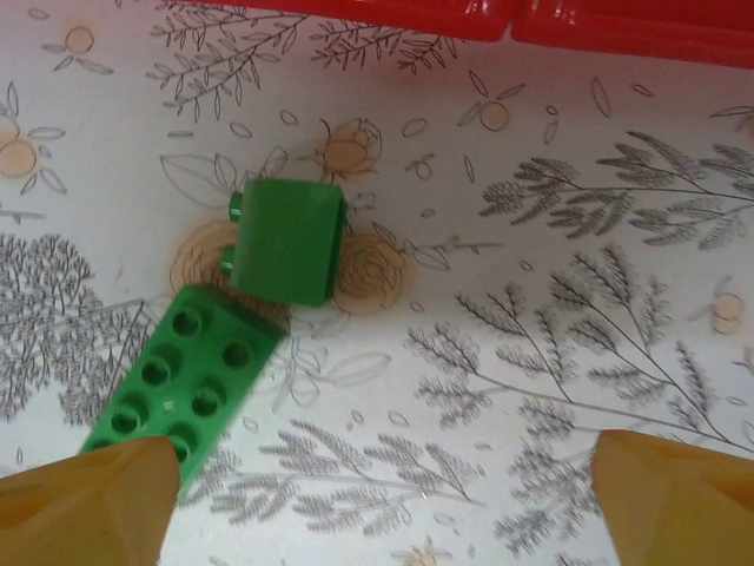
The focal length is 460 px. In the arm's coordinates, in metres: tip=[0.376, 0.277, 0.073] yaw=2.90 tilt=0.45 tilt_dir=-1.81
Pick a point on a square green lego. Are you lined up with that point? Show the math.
Square green lego: at (286, 239)
Where the gripper would land: (384, 394)
Offset right in the image ≈ -0.025 m
Offset up in the image ≈ 0.047 m
Image right, in the arm's axes = (cos(yaw), sin(yaw)) = (cos(2.90), sin(2.90)) = (-0.971, 0.239)
Image up, in the arm's axes = (-sin(yaw), cos(yaw)) = (-0.239, -0.971)
Move = offset right × image right + offset up × image up = -0.025 × (-0.971, 0.239) + 0.047 × (-0.239, -0.971) = (0.013, -0.052) m
Goal = tip + move = (0.376, 0.277) + (0.013, -0.052) = (0.389, 0.225) m
Distance to move = √(0.013² + (-0.052)²) = 0.054 m
Lined up (within 0.02 m)? 0.054 ≥ 0.02, so no
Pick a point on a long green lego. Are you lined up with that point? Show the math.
Long green lego: at (177, 383)
Where the gripper would land: (384, 394)
Offset right in the image ≈ -0.058 m
Offset up in the image ≈ 0.008 m
Image right, in the arm's axes = (cos(yaw), sin(yaw)) = (cos(2.90), sin(2.90)) = (-0.971, 0.239)
Image up, in the arm's axes = (-sin(yaw), cos(yaw)) = (-0.239, -0.971)
Move = offset right × image right + offset up × image up = -0.058 × (-0.971, 0.239) + 0.008 × (-0.239, -0.971) = (0.054, -0.022) m
Goal = tip + move = (0.376, 0.277) + (0.054, -0.022) = (0.430, 0.255) m
Distance to move = √(0.054² + (-0.022)²) = 0.058 m
Lined up (within 0.02 m)? 0.058 ≥ 0.02, so no
